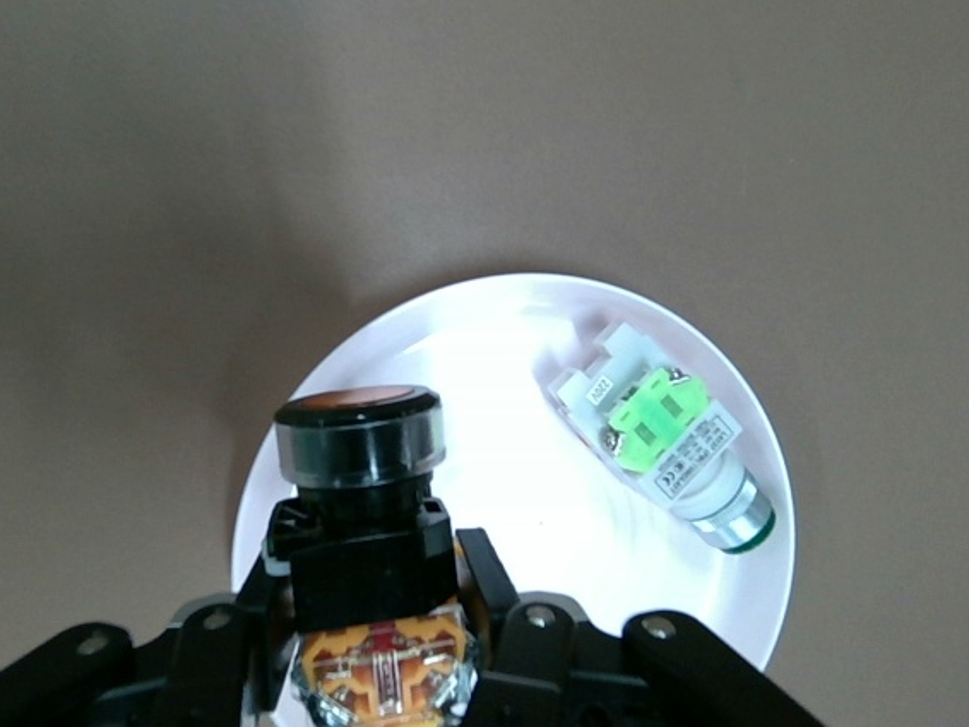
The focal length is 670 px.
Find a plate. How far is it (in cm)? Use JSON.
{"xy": [487, 342], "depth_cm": 22.0}
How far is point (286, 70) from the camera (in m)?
0.211
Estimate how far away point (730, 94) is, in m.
0.232
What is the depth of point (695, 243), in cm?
23.3
